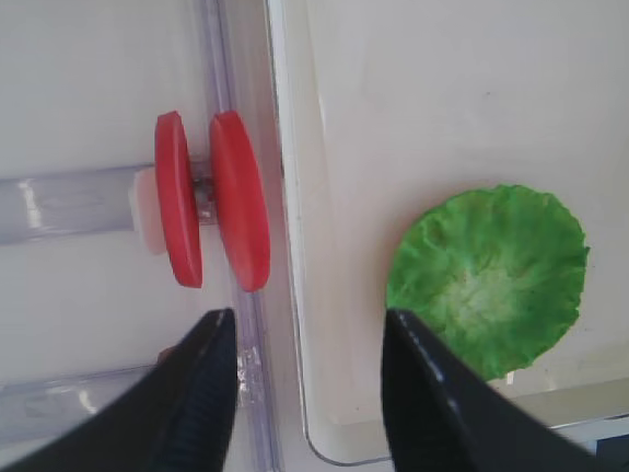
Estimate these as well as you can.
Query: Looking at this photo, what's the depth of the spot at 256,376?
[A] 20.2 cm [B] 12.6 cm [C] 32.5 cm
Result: [C]
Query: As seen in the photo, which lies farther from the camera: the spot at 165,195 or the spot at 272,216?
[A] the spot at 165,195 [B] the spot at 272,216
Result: [B]
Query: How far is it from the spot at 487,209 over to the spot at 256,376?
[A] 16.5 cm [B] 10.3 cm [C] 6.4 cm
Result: [A]
